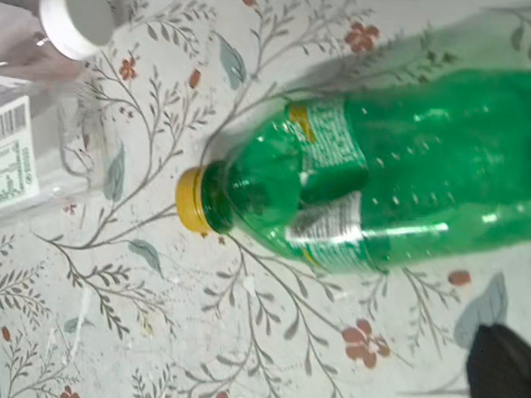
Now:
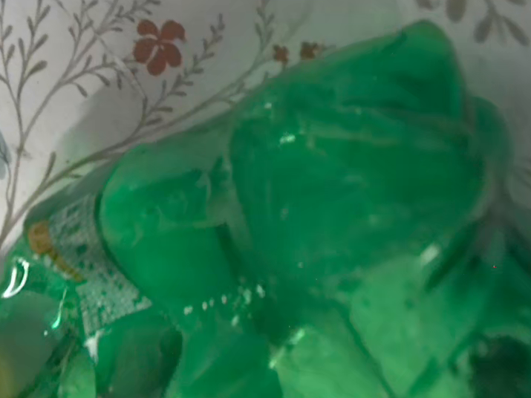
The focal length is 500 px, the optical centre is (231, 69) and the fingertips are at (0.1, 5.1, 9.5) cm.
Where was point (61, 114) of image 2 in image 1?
[288, 61]
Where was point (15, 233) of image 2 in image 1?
[240, 122]
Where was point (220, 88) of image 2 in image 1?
[391, 67]
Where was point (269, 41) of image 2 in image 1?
[426, 48]
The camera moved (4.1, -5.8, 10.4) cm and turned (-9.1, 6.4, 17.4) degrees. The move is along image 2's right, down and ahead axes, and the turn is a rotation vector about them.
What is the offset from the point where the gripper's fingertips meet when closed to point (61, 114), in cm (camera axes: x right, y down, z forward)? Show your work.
In image 1: (288, 61)
Lens distortion: small
Corrected for the turn = (288, 61) rotated by (9.1, -6.4, -17.4) degrees = (216, -26)
Disparity in x = 216 − 61 = 155 px
Pixels from centre = 216 − 231 = -15 px
Depth = (focal length × move right − pixels from centre × move ahead) / disparity = (500 × 4.1 − (-15) × 10.4) / 155 = (2050 − (-156)) / 155 = 2206 / 155 = 14.2 cm
Right of the camera = (x − centre x) × depth / focal length = (61 − 231) × 14.2 / 500 = -4.8 cm
Down from the camera = (y − centre y) × depth / focal length = (114 − 69) × 14.2 / 500 = 1.3 cm
From the fingertips = (right, down, depth) − fingertips = (-4.8, 1.3, 14.2) − (0.1, 5.1, 9.5) = (-4.9, -3.8, 4.7) cm
Between the fingers? no
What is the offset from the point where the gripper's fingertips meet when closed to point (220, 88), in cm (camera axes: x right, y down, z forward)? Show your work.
In image 1: (391, 67)
Lens distortion: small
Corrected for the turn = (391, 67) rotated by (9.1, -6.4, -17.4) degrees = (315, -50)
Disparity in y = -50 − 88 = -138 px
Pixels from centre = -50 − 69 = -119 px
Depth = (focal length × move down − pixels from centre × move ahead) / disparity = (500 × (-5.8) − (-119) × 10.4) / (-138) = (-2900 − (-1237.6)) / (-138) = -1662.4 / (-138) = 12.0 cm
Right of the camera = (x − centre x) × depth / focal length = (220 − 231) × 12.0 / 500 = -0.3 cm
Down from the camera = (y − centre y) × depth / focal length = (88 − 69) × 12.0 / 500 = 0.5 cm
From the fingertips = (right, down, depth) − fingertips = (-0.3, 0.5, 12.0) − (0.1, 5.1, 9.5) = (-0.4, -4.6, 2.5) cm
Between the fingers? no
